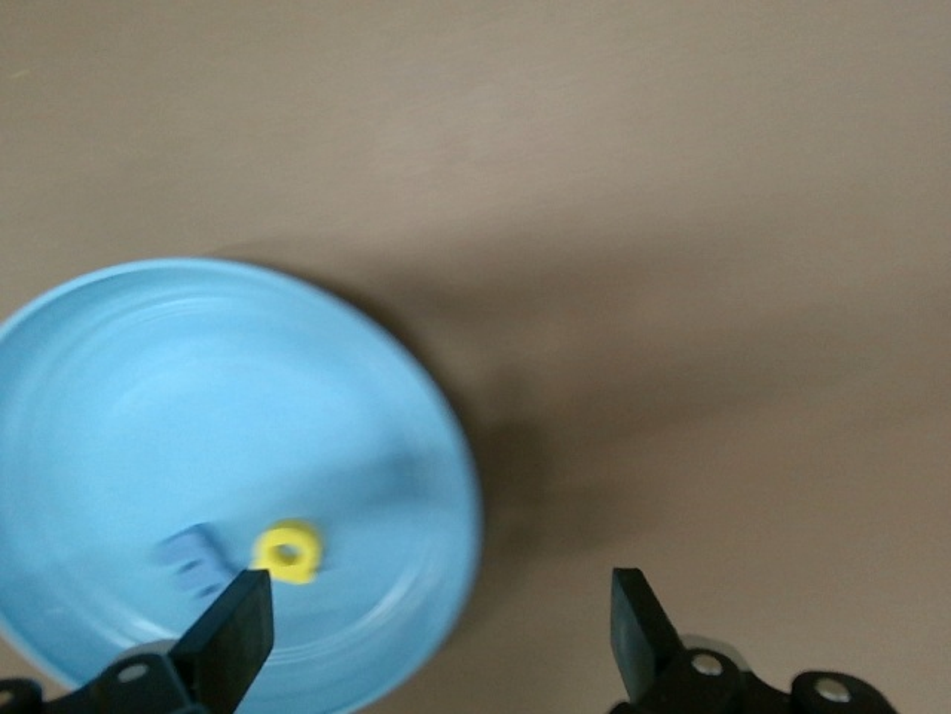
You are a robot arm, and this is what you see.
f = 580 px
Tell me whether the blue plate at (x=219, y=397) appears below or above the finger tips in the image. Above.
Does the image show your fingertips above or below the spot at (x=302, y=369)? Below.
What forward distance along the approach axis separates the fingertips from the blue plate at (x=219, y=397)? Approx. 61 mm.
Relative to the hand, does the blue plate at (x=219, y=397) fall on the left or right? Left.
